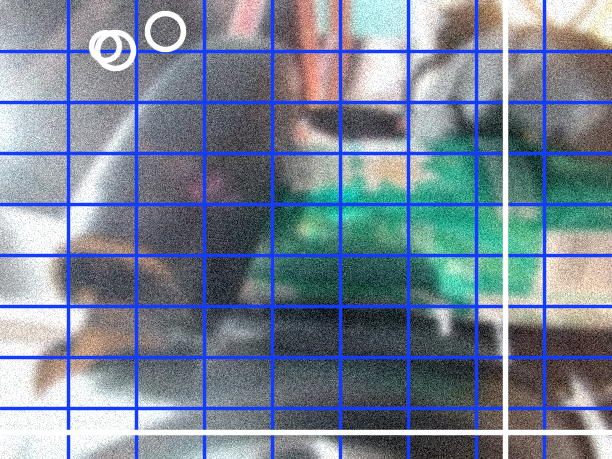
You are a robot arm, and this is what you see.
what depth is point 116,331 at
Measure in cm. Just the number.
5
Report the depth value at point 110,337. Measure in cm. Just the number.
5
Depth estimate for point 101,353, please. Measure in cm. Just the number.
5
